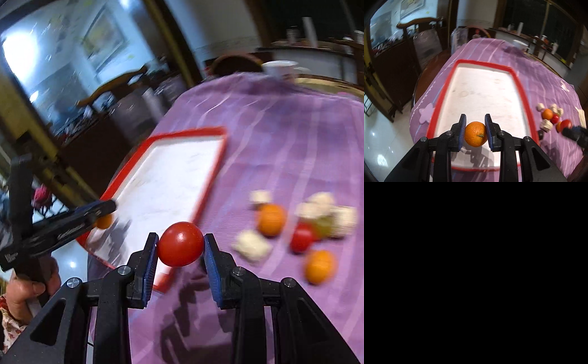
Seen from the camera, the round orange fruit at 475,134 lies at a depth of 100 mm.
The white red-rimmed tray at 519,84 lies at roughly 235 mm from the camera.
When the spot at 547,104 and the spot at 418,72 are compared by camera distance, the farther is the spot at 418,72.
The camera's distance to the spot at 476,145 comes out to 98 mm.
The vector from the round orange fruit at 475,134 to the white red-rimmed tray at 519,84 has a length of 206 mm.
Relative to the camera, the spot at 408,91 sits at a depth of 895 mm.
